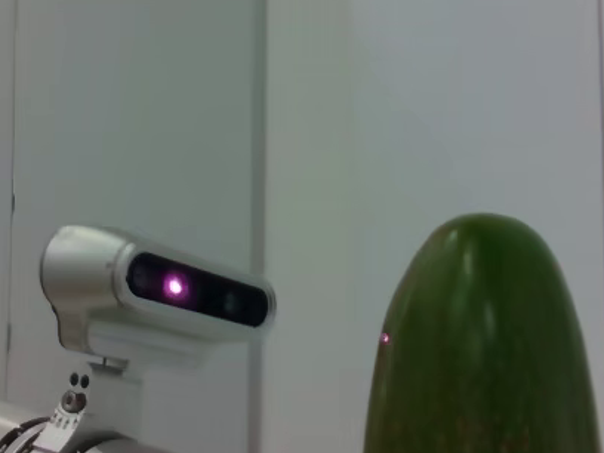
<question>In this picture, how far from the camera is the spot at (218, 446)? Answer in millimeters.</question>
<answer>1305</answer>
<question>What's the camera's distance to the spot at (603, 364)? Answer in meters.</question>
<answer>0.603</answer>
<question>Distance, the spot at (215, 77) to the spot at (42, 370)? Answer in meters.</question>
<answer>0.484</answer>
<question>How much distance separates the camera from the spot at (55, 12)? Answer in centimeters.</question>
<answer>122.9</answer>
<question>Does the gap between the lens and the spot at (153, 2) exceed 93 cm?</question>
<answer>yes</answer>
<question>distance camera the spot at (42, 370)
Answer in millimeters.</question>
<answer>1260</answer>
